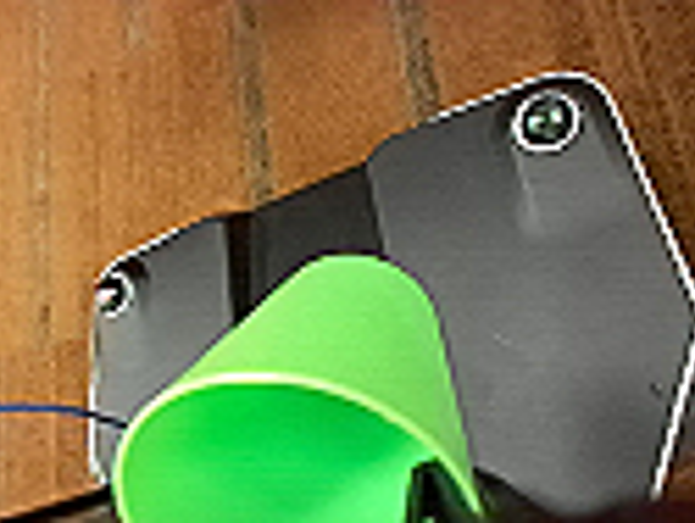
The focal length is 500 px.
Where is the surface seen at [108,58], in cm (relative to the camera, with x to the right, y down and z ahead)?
(-52.9, -45.2, 114.1)

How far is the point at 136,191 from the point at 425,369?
978 millimetres

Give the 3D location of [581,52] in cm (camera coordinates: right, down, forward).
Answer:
(27.6, -24.7, 58.0)

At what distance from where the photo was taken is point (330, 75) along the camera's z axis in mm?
807

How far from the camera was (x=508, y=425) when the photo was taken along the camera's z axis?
39.5cm

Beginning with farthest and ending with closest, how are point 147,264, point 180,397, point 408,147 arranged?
point 147,264 → point 408,147 → point 180,397

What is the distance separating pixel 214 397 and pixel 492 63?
0.677 meters

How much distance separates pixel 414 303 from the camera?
0.191 m

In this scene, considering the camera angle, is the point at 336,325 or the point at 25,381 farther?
the point at 25,381

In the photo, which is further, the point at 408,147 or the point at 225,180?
the point at 225,180

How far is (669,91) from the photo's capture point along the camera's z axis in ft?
1.845

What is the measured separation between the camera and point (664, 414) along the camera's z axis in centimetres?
34.2

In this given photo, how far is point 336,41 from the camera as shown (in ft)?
2.598

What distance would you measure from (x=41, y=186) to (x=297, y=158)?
26.27 inches

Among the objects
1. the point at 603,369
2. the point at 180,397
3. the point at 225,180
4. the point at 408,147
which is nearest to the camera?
the point at 180,397

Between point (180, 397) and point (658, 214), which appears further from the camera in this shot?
point (658, 214)

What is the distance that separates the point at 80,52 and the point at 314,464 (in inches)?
52.73

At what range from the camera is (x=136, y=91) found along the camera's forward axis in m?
1.060

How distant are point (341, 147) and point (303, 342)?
700mm

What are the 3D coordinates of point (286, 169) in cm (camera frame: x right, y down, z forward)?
(-10.0, -15.2, 83.6)

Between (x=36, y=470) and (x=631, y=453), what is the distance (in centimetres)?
121.0

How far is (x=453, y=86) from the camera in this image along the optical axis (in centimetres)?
76.2

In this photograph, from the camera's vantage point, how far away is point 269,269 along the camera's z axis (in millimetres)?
592
